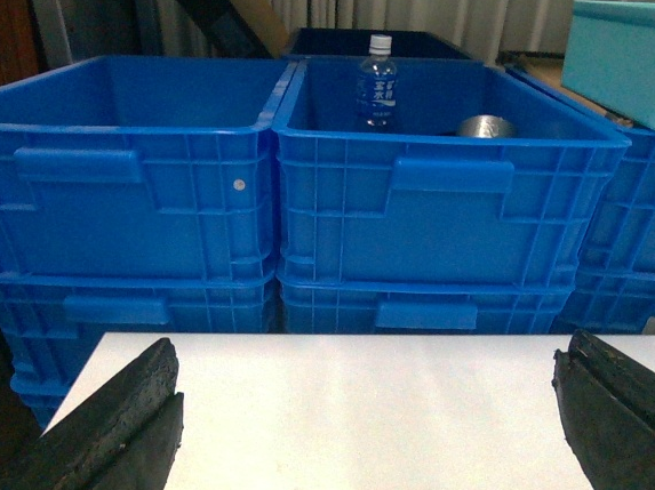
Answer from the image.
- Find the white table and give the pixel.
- 356,425
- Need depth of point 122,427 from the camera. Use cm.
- 8.0 cm.
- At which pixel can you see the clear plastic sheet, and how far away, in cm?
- No clear plastic sheet in this image.
